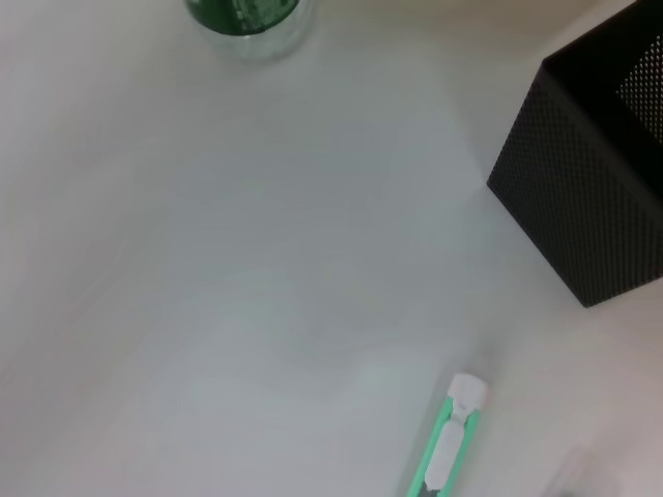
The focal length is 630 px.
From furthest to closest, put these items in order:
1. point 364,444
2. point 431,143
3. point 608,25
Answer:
point 431,143 → point 364,444 → point 608,25

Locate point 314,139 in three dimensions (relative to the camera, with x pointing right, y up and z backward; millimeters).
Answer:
(-12, 53, -298)

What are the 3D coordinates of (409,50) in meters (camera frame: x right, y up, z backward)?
(0.034, 0.097, -0.304)

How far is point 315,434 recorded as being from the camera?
26.9cm

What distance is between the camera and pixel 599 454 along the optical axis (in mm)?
258

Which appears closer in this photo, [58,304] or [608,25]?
[608,25]

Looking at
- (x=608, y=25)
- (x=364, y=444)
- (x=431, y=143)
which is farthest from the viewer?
(x=431, y=143)

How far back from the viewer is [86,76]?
0.32 meters

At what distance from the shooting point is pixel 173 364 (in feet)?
0.92

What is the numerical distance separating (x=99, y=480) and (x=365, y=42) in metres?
0.23

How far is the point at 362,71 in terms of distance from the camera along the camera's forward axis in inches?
11.96

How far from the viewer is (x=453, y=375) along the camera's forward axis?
27.0cm

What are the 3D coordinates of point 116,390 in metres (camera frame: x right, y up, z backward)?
(-0.098, -0.063, -0.280)

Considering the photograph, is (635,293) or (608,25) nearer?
(608,25)

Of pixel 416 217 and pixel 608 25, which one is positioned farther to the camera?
pixel 416 217

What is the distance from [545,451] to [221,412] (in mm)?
137

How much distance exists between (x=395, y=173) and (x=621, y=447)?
0.15 metres

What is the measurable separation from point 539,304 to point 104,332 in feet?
0.64

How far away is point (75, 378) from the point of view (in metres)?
0.28

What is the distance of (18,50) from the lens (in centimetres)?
32.3

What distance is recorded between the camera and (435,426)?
0.26 m

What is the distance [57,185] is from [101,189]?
2.2 centimetres

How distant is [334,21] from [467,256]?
0.440 feet
